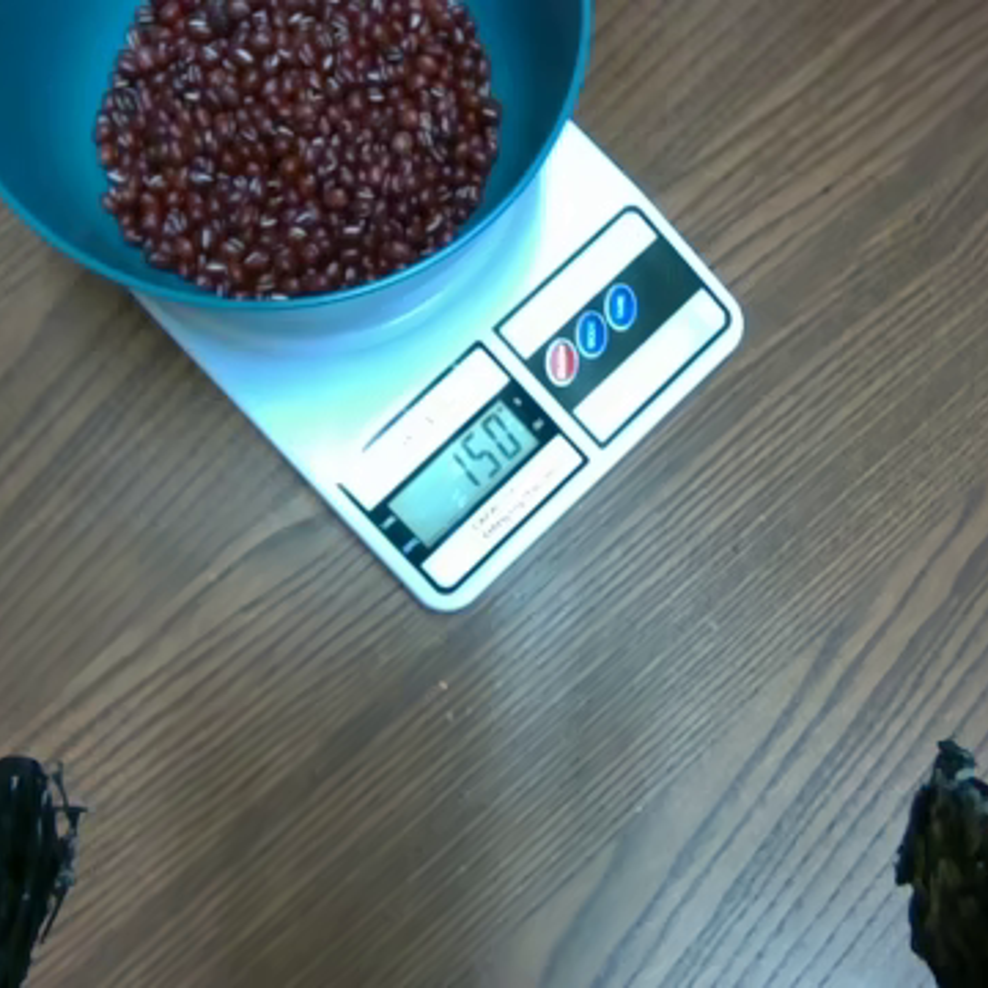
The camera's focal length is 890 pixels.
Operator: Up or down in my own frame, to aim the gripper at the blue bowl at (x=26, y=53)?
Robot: up
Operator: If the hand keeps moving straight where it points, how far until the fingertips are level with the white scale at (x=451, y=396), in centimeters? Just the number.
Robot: 21.2
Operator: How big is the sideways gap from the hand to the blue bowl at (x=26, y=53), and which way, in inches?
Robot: left 5.2
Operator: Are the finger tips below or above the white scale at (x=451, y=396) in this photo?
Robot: below
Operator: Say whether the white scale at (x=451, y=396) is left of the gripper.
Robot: yep
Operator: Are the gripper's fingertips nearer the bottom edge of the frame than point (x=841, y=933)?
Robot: nope
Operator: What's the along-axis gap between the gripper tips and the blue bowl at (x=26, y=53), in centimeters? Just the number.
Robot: 20.6
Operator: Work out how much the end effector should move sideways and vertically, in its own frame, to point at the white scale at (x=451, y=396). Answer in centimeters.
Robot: left 1.4, then down 2.9
